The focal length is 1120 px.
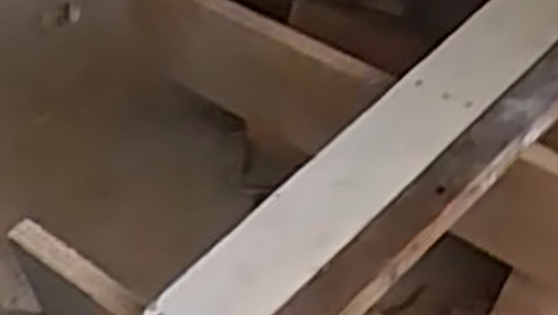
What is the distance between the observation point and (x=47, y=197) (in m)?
0.97

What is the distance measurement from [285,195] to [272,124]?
0.27m

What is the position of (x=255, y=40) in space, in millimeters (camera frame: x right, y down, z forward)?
(-19, -97, 933)

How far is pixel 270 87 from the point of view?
0.99 metres

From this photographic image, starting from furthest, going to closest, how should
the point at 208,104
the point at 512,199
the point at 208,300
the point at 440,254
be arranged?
the point at 208,104
the point at 440,254
the point at 512,199
the point at 208,300

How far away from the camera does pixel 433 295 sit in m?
0.90

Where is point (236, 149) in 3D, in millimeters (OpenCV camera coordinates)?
(-41, -8, 1105)

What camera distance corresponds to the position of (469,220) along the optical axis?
0.83 meters

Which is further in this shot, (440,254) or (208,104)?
(208,104)

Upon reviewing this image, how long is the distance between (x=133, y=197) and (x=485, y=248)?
30.1 centimetres

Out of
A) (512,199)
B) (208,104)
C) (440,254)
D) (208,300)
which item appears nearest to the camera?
(208,300)

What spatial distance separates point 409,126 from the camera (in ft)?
2.65

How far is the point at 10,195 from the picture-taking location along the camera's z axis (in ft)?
3.25

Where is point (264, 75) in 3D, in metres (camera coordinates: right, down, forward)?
(-0.012, -0.071, 0.976)

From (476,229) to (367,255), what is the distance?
0.14 meters

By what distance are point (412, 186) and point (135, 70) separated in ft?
1.43

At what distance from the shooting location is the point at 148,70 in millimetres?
1103

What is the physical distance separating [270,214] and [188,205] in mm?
209

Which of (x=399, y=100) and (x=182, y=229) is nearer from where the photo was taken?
(x=399, y=100)

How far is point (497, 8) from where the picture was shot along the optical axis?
2.978ft

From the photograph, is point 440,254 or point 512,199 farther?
point 440,254

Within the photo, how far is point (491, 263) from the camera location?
87.5 centimetres

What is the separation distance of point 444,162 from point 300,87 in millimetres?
220
